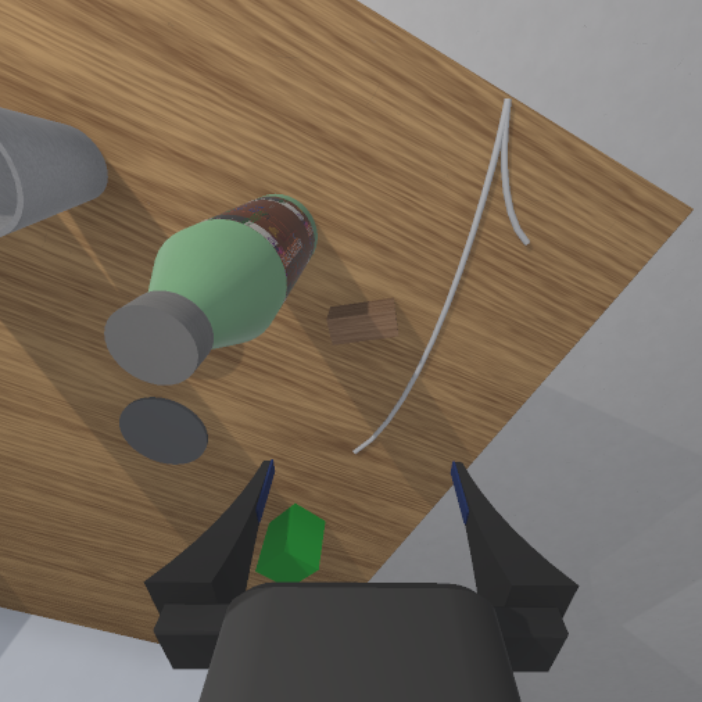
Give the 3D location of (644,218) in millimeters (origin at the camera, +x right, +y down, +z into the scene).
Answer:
(214, -96, 252)

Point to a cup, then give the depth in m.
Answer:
(38, 167), 0.201 m

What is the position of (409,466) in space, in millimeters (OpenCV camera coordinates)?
(64, 127, 389)

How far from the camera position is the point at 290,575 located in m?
0.40

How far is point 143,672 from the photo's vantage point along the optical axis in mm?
596

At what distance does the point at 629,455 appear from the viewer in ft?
4.48

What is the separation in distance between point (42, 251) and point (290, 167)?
21.4cm

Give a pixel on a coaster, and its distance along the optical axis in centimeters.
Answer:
[164,430], 37.9 centimeters

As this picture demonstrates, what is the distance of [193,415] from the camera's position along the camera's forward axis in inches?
14.46

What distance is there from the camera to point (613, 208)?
0.25 m

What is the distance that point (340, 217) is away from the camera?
267 mm

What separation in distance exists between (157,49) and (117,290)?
177 millimetres

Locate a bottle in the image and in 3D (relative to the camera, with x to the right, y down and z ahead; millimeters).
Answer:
(212, 289), at (-52, -23, 137)

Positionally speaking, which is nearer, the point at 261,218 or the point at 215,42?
the point at 261,218

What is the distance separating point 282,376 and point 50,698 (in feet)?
2.08

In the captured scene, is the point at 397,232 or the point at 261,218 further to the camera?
the point at 397,232

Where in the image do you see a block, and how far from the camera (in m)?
[362,321], 0.279 m

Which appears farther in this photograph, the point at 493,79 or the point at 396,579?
the point at 396,579

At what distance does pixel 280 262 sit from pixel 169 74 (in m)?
0.17

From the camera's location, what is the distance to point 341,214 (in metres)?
0.27

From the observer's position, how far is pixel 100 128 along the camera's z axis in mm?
249
